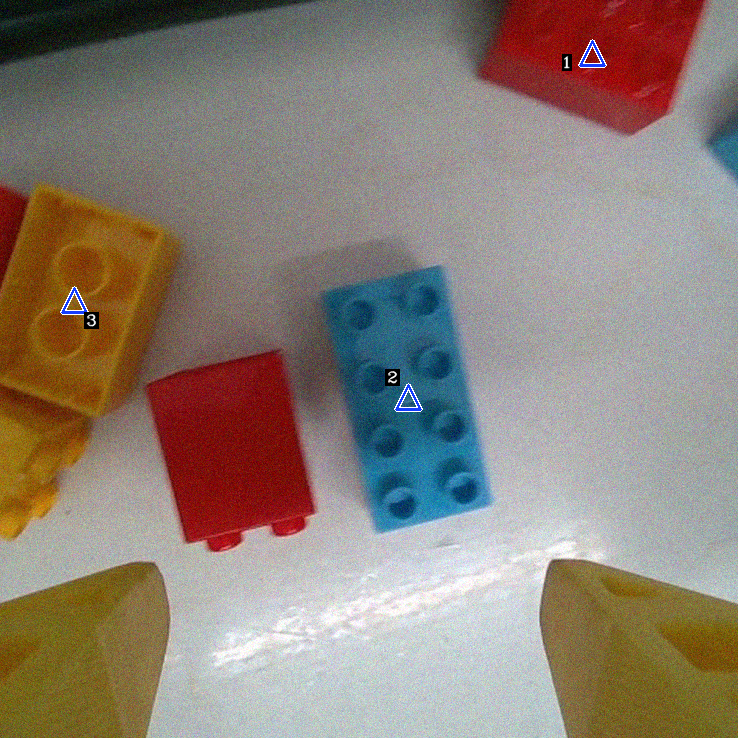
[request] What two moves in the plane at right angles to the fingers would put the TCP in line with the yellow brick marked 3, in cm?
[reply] left by 6.8, up by 2.3
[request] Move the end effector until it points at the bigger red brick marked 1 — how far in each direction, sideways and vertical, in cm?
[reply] right by 6.0, up by 7.8
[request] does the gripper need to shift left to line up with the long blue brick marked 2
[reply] no
